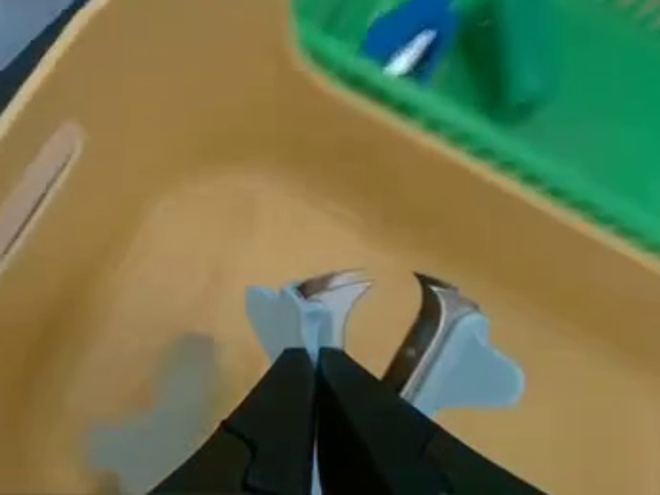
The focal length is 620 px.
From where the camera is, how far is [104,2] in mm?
116

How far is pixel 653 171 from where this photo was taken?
0.215 metres

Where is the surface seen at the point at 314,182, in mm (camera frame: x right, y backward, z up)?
(-5, -188, 19)

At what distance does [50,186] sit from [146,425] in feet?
0.193

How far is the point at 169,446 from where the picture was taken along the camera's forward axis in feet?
0.452

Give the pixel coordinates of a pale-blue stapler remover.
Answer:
(307, 318)

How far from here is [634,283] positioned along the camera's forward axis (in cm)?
16.0

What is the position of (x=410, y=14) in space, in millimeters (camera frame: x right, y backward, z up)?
(24, -196, 71)

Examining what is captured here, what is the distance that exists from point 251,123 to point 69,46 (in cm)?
6.5

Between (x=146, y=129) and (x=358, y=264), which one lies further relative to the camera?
(x=358, y=264)

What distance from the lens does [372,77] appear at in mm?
150

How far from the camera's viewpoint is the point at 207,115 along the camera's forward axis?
0.547 ft

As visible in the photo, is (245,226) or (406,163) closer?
(406,163)

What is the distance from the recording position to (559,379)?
195 millimetres

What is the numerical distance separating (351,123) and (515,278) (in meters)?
0.067

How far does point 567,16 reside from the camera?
22.6 cm

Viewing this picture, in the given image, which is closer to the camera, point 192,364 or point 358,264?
point 192,364

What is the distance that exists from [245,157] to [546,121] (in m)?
0.100
